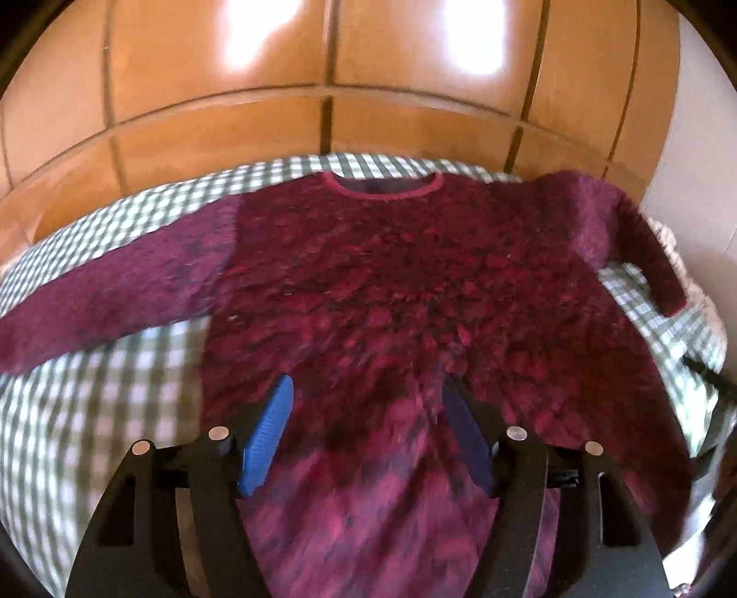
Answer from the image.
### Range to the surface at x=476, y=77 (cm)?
36.7 cm or so.

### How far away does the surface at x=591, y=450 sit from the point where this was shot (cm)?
About 5.8 cm from the camera.

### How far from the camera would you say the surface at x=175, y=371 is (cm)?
It's about 16.2 cm away.

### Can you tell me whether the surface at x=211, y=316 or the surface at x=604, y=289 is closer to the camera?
The surface at x=211, y=316 is closest.

